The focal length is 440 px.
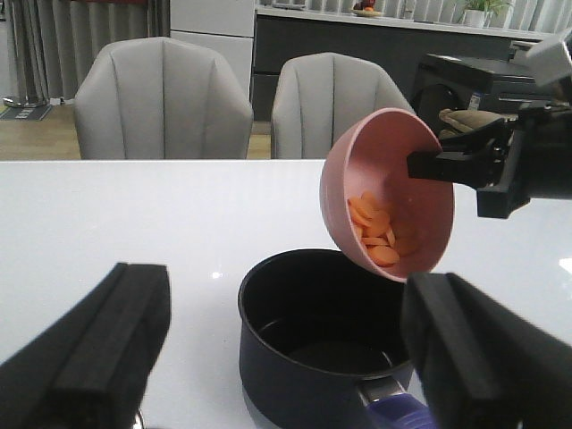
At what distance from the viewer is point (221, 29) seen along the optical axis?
2674mm

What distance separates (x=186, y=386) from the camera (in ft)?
1.30

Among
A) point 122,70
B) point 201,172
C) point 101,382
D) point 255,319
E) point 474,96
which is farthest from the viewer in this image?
point 474,96

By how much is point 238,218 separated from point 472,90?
1.53 m

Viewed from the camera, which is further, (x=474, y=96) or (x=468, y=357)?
(x=474, y=96)

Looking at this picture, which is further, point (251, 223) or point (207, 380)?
point (251, 223)

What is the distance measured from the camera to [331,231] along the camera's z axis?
0.32 metres

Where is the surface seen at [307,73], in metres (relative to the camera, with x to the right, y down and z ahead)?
(0.063, -0.357, 1.296)

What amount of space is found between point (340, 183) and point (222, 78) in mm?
997

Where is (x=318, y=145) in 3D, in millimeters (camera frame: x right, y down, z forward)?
(99, -153, 1354)

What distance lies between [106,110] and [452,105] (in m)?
1.46

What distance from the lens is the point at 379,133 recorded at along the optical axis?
0.36m

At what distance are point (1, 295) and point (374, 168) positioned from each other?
0.42m

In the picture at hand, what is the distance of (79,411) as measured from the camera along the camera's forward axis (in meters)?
0.07

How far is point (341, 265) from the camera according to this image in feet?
1.49

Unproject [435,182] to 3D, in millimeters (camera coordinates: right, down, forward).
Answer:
(127, -10, 374)

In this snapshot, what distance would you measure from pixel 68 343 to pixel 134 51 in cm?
122.5

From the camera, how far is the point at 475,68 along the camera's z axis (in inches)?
73.23

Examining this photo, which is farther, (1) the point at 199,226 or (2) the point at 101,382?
(1) the point at 199,226

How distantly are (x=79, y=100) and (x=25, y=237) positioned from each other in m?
0.59

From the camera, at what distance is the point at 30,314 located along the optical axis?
18.04 inches

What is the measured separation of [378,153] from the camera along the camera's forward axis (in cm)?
37.6

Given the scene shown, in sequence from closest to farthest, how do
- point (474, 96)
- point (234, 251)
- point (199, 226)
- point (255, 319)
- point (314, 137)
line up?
point (255, 319) → point (234, 251) → point (199, 226) → point (314, 137) → point (474, 96)
